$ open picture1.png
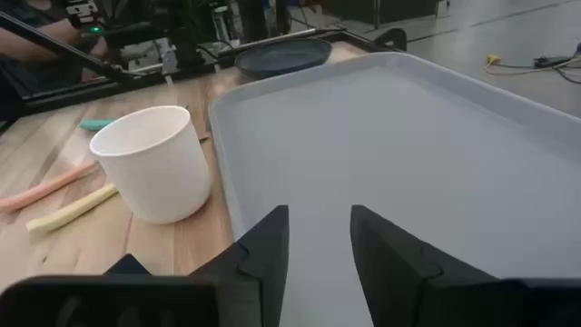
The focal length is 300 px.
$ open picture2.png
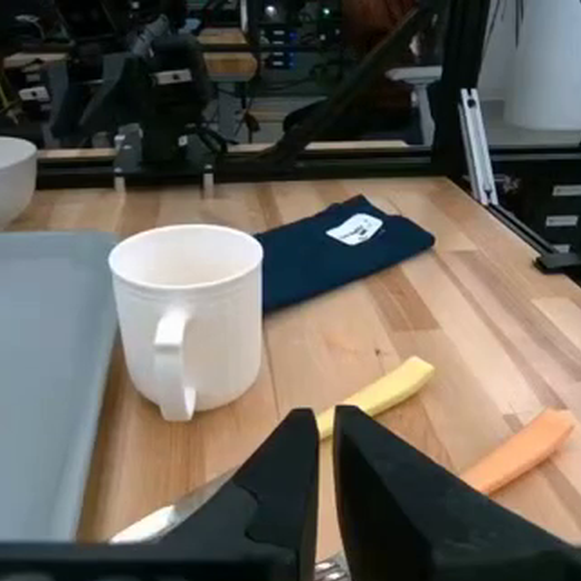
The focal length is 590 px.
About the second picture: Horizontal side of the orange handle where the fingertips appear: left
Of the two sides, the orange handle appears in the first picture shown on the left.
